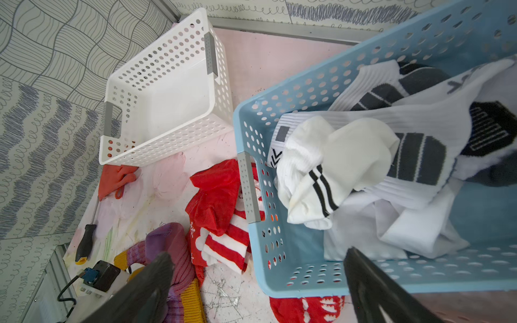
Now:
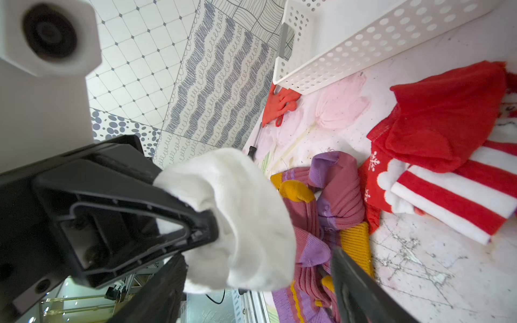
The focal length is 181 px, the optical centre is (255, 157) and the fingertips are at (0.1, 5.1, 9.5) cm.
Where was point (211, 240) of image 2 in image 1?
out of view
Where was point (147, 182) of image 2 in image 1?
out of view
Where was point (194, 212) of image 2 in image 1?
out of view
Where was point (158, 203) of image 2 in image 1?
out of view
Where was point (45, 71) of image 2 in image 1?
out of view
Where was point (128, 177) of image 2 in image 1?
out of view
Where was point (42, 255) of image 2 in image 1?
out of view
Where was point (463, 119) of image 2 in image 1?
[225, 198]
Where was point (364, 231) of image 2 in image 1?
[195, 287]
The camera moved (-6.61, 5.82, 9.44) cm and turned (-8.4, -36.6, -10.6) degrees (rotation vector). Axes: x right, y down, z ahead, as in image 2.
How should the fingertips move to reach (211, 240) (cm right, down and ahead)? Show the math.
Match in image 1: out of view, so can't triangulate
Depth ~ 8.8 cm
Right of the camera ~ -2.2 cm
Down from the camera ~ 3.8 cm
From the fingertips = (right, down, depth) - fingertips = (-2.2, 3.8, 8.8) - (0.1, 5.1, 9.5) = (-2.3, -1.3, -0.7) cm
If I closed now, would that point be between the fingertips? maybe
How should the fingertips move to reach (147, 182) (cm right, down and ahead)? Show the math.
Match in image 1: out of view, so can't triangulate
Depth ~ 9.9 cm
Right of the camera = (x - centre x) * depth / focal length = (147 - 255) * 9.9 / 181 = -5.9 cm
Down from the camera = (y - centre y) * depth / focal length = (182 - 157) * 9.9 / 181 = 1.4 cm
From the fingertips = (right, down, depth) - fingertips = (-5.9, 1.4, 9.9) - (0.1, 5.1, 9.5) = (-6.0, -3.7, 0.4) cm
If I closed now, would that point be between the fingertips? no
